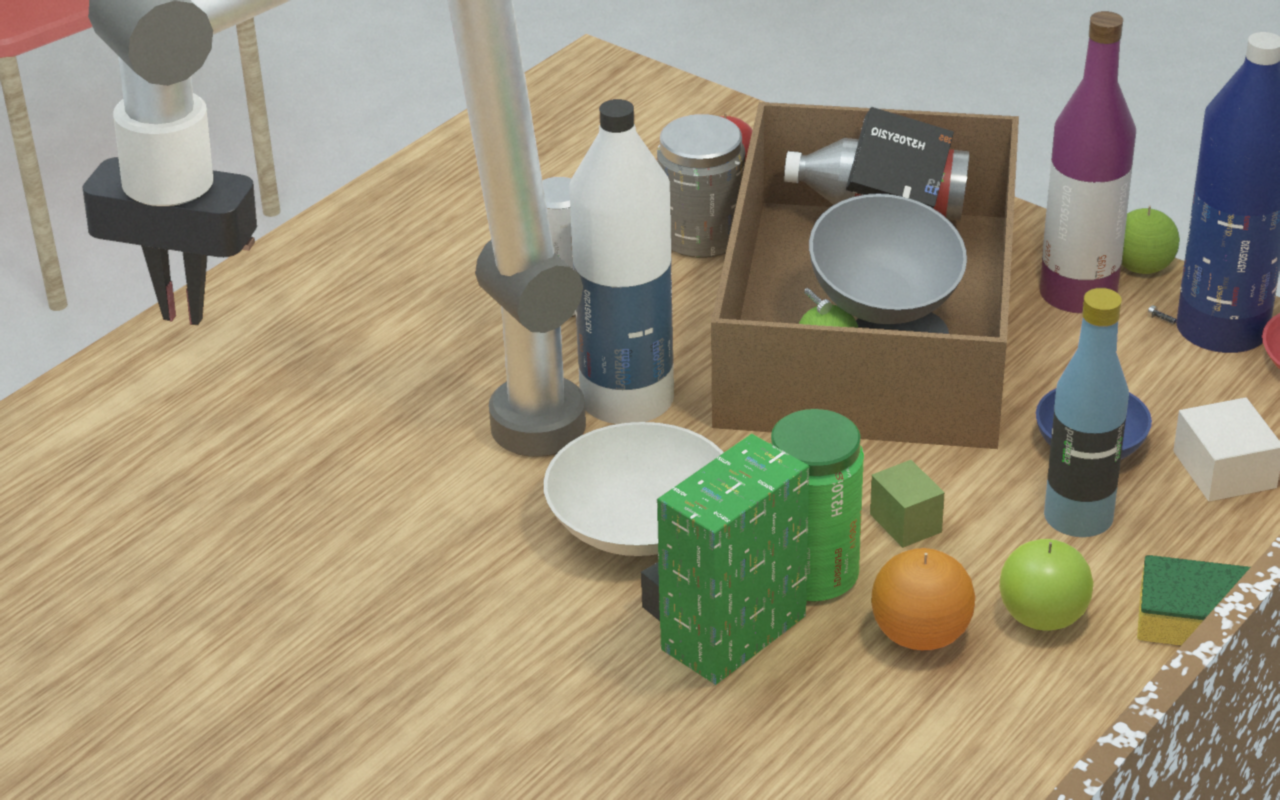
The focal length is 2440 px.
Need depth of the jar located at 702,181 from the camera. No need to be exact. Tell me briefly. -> Around 239 centimetres.
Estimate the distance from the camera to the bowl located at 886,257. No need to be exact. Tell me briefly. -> Depth: 233 centimetres.
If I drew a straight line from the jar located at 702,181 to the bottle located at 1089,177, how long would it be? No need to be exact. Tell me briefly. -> About 38 centimetres.
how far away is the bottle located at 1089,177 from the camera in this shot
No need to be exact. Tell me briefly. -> Depth: 226 centimetres.
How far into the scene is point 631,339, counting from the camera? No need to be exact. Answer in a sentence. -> Its depth is about 218 centimetres.
